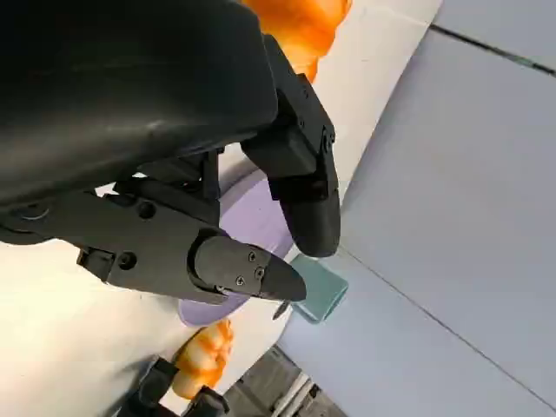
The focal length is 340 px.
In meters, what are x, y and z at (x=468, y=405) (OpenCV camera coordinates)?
(0.316, 0.334, 0.575)

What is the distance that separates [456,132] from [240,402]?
2188 millimetres

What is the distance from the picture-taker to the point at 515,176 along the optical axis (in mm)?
455

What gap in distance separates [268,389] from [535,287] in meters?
1.940

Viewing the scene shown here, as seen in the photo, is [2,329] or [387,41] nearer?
[2,329]

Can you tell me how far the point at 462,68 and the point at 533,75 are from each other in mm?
83

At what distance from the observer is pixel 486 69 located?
1.455 feet

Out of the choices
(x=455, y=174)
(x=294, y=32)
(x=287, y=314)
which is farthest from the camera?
(x=287, y=314)

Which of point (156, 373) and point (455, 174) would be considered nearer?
point (156, 373)

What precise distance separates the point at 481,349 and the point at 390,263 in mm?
191

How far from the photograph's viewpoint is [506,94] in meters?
0.437

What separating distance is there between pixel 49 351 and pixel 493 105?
0.549 meters

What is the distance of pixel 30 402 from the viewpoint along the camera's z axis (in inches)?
10.28

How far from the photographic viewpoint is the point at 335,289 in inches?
20.81

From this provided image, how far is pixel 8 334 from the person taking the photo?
0.207 meters

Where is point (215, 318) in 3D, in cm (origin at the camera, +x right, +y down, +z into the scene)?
(-7.1, 11.6, 36.5)

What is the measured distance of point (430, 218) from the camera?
538mm

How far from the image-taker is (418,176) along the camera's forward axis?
0.533 m

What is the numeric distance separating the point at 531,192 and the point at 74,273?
521 mm

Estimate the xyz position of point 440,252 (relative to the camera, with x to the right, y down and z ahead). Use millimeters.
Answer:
(251, 68, 541)

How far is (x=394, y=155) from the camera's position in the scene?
548 millimetres

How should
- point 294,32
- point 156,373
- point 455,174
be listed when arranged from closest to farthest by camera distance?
point 294,32
point 156,373
point 455,174

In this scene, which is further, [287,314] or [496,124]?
[287,314]
